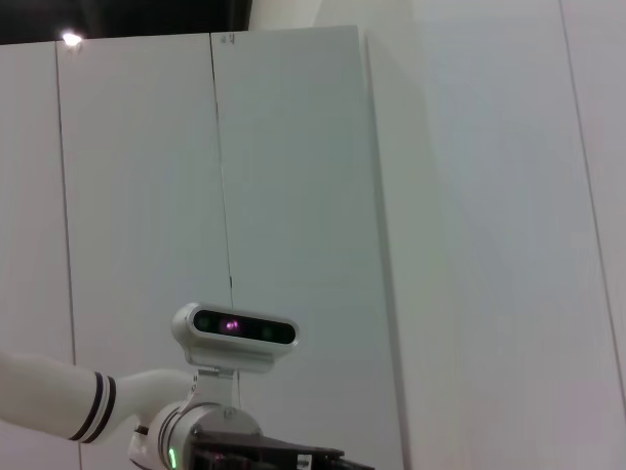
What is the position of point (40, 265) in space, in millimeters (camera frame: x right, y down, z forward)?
(-574, 64, 1322)

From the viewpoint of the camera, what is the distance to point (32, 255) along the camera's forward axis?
1.32 m

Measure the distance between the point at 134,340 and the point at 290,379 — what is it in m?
0.34

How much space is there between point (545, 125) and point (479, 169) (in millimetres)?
176

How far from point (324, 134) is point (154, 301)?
53.5 centimetres

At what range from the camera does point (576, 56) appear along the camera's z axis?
2.267 feet

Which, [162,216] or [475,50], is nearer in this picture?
[475,50]

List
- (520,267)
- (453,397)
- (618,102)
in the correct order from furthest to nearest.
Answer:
(453,397)
(520,267)
(618,102)

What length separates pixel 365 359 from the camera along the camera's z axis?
1369 millimetres

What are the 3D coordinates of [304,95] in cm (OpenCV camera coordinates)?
(-2.0, -32.6, 145.7)

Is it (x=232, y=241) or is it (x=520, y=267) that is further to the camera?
(x=232, y=241)

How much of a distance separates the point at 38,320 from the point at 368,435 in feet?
2.42

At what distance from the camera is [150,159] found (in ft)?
4.54

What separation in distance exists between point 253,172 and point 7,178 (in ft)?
1.72

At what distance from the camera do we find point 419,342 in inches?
47.98

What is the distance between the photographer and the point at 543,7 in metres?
0.74

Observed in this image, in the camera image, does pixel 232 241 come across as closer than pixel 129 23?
Yes

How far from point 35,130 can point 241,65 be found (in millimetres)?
479

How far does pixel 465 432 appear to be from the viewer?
1.04 meters

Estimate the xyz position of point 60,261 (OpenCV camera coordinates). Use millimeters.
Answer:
(-535, 55, 1326)

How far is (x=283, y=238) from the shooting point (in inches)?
54.59

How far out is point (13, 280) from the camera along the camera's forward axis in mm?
1313

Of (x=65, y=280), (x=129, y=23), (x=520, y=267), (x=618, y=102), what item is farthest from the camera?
(x=129, y=23)
